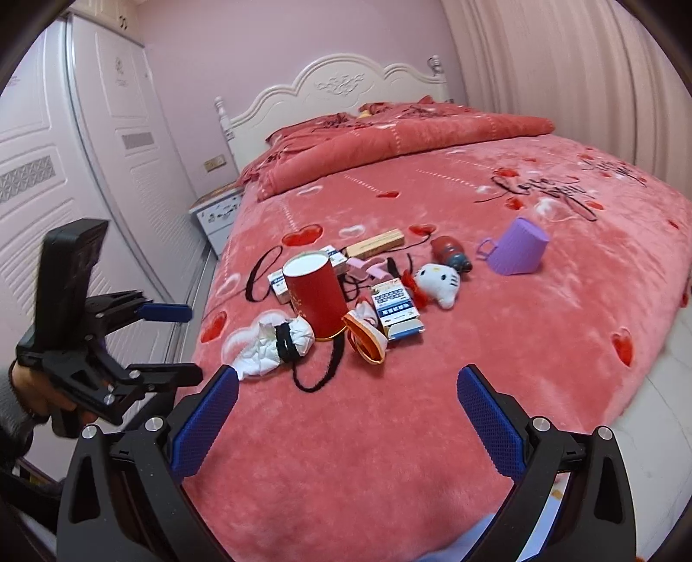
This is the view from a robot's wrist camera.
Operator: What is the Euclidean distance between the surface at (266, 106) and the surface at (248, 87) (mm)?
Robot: Roughly 215 mm
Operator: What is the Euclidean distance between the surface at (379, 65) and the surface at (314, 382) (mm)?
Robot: Roughly 2325 mm
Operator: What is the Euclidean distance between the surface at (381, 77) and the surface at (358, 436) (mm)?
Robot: Roughly 2344 mm
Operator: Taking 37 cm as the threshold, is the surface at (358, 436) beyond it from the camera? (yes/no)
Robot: No
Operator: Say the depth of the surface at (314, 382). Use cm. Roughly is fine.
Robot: Roughly 25 cm
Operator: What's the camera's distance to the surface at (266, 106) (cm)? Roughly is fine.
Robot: Roughly 155 cm
